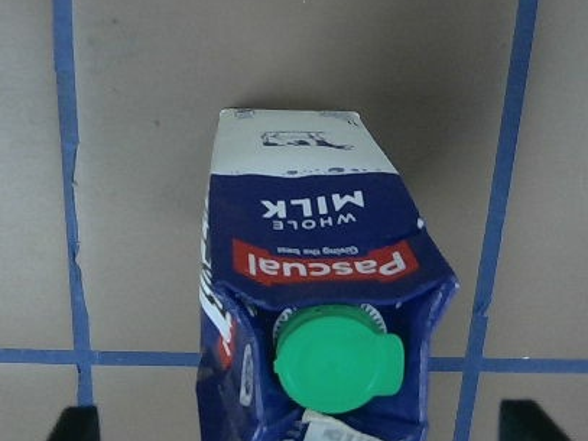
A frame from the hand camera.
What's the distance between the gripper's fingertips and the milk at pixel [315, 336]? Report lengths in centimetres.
2.9 centimetres.
